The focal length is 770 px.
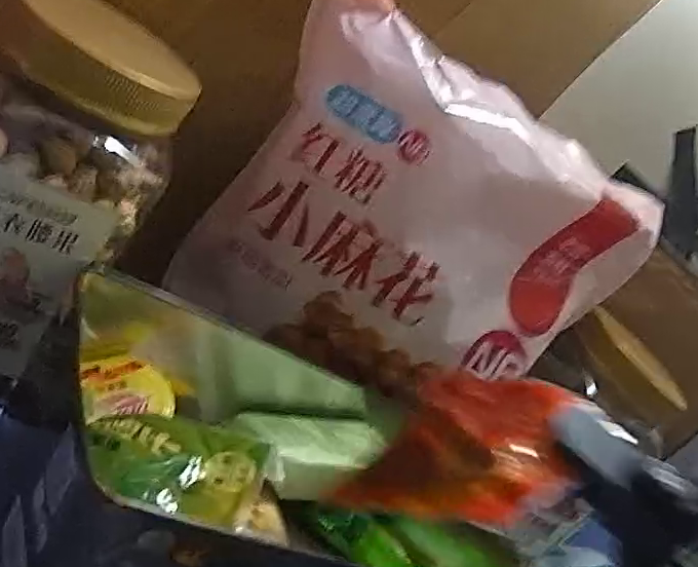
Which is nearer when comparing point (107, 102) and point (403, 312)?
point (107, 102)

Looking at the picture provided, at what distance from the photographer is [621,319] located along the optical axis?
0.505 m

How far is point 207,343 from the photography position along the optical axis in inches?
12.27

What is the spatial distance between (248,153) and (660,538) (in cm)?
25.6

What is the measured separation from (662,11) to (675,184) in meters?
0.128

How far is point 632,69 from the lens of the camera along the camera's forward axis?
41.9cm

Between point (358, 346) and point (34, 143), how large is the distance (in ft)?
0.593

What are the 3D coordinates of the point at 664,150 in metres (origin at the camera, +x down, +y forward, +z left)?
(-0.094, 0.461, -0.199)

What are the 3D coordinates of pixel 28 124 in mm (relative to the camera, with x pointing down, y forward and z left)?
(-60, 248, 112)

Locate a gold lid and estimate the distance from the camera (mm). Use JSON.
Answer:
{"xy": [109, 57], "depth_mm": 256}

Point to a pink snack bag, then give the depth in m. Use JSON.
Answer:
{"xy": [408, 199], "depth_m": 0.344}

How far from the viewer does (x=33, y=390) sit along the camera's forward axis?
25.5 cm

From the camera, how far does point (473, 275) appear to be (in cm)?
37.1

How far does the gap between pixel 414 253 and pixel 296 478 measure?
0.123 metres

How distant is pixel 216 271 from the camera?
353mm

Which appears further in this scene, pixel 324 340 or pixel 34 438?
pixel 324 340

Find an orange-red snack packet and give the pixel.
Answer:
(469, 456)

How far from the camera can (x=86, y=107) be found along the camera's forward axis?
10.08 inches

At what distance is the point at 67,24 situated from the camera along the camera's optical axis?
25.2 cm

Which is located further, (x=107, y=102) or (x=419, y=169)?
(x=419, y=169)
